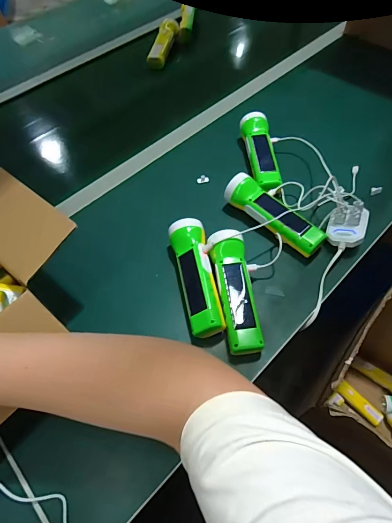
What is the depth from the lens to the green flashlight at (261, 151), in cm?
58.5
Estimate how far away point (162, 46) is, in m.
0.835
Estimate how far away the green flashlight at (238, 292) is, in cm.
44.0
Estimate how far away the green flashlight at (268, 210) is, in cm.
50.6
